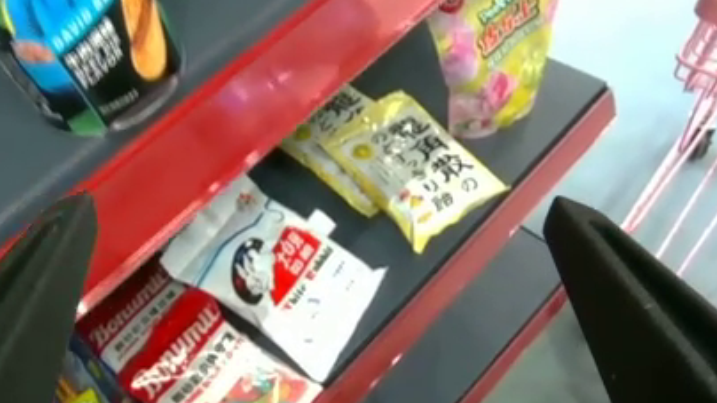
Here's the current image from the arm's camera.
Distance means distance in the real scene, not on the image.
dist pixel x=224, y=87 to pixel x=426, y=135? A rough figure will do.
487mm.
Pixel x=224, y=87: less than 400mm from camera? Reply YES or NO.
YES.
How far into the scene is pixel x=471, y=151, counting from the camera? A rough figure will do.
708mm.
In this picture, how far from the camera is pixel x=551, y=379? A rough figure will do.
1023mm.
